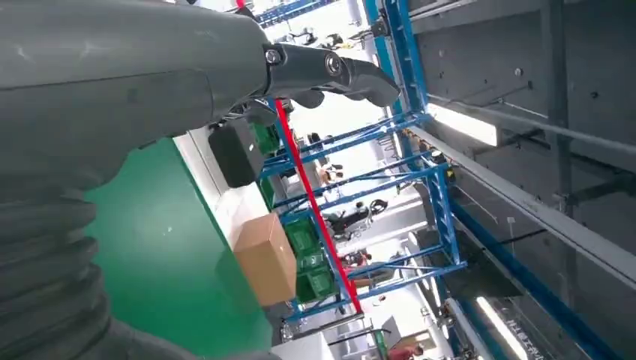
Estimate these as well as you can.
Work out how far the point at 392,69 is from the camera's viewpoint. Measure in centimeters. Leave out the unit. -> 474.9
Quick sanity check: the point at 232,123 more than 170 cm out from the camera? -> no
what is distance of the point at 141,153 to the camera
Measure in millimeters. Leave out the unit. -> 640
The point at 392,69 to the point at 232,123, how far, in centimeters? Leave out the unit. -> 424.2
